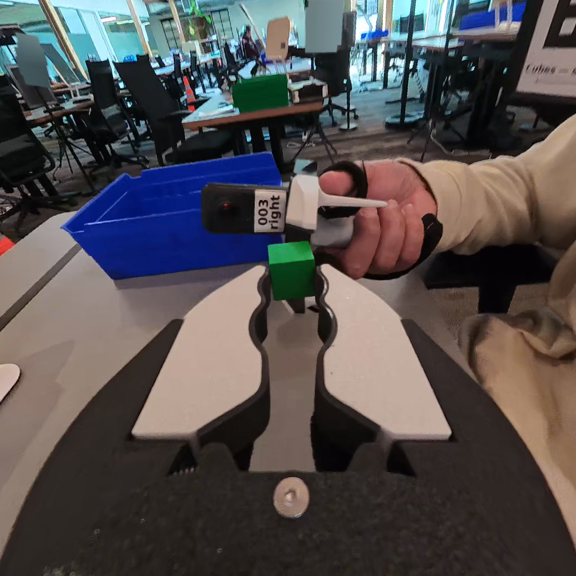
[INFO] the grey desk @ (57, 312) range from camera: 43.5 centimeters
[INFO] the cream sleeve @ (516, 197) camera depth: 37.0 centimeters
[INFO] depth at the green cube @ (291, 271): 13.0 centimeters
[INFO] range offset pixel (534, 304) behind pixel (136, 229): 79.1 centimeters
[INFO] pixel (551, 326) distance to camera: 38.8 centimeters
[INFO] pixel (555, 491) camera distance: 25.5 centimeters
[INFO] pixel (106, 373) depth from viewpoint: 33.5 centimeters
